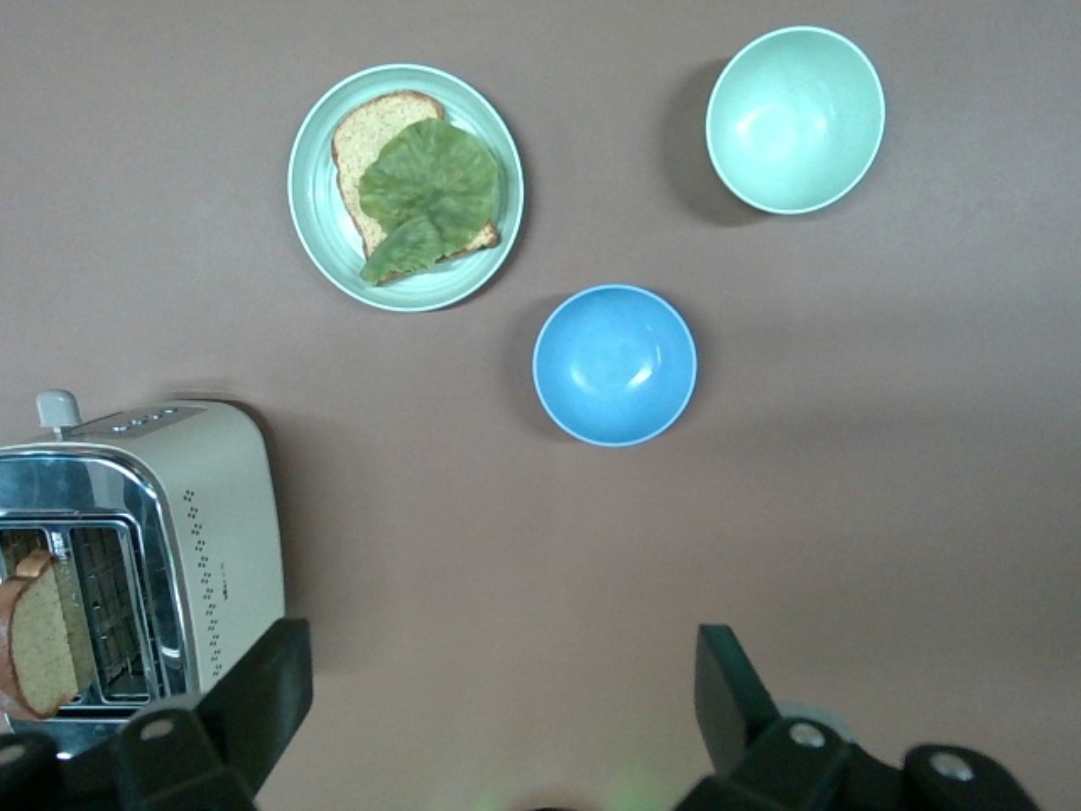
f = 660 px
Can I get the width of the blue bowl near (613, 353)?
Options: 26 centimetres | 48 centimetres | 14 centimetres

14 centimetres

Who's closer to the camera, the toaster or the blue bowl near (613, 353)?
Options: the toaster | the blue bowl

the toaster

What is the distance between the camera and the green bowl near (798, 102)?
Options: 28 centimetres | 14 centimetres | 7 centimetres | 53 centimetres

53 centimetres

